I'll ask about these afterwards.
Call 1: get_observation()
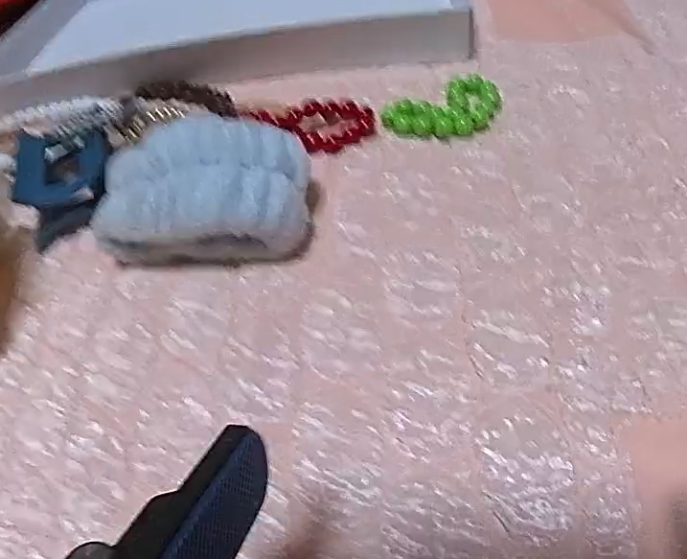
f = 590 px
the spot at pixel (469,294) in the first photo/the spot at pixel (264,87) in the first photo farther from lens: The spot at pixel (264,87) in the first photo
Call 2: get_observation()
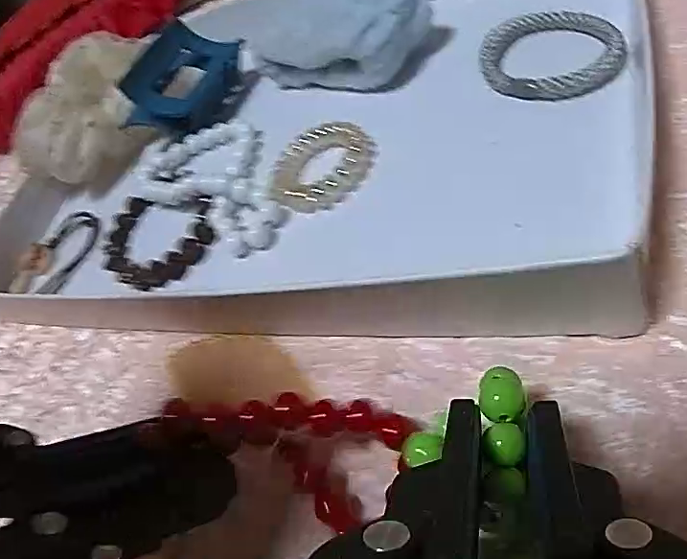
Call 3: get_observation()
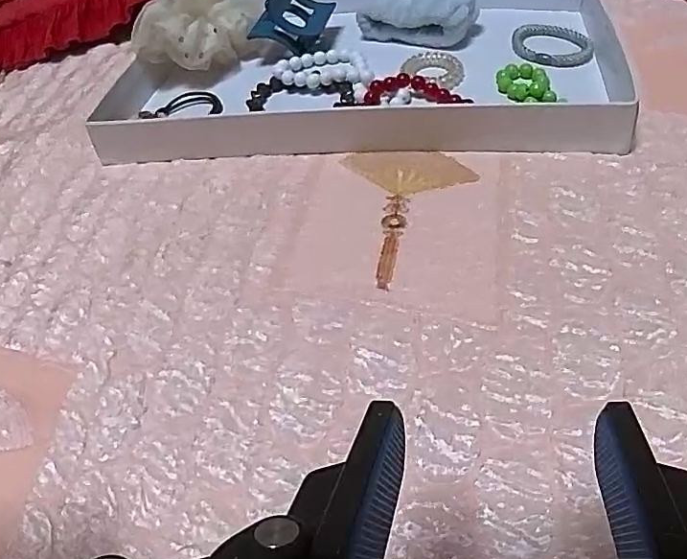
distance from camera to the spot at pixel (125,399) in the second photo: 213 mm
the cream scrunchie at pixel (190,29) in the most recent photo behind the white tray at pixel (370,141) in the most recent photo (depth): 69 mm
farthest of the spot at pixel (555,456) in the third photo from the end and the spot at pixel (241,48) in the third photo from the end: The spot at pixel (241,48) in the third photo from the end
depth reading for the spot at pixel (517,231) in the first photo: 217 mm
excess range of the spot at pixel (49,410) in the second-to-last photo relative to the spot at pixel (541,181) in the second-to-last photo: 54 mm
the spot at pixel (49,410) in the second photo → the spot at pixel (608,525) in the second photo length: 232 mm
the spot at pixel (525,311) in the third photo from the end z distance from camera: 191 mm
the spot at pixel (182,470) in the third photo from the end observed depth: 170 mm
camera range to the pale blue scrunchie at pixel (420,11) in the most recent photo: 383 mm
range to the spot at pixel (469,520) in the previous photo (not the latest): 83 mm
